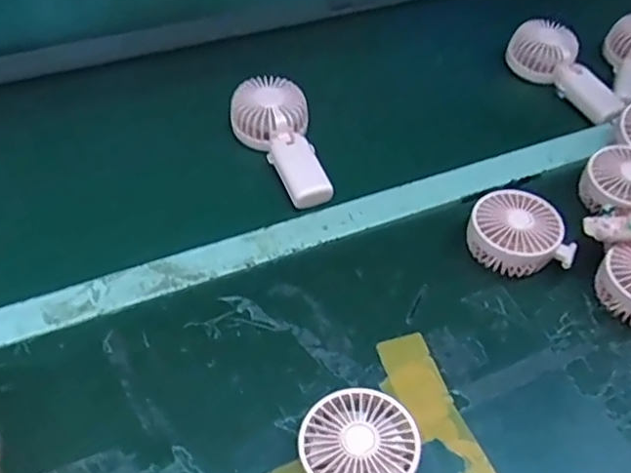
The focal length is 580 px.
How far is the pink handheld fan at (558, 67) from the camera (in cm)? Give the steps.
Edges: (512, 34), (624, 104)
True size: about 16.6 cm
Size in the image = sqrt((624 - 512)^2 + (104 - 34)^2) = 132 px
Distance from the camera = focal length * true size / size in the image = 580 * 16.6 / 132 = 72.9 cm
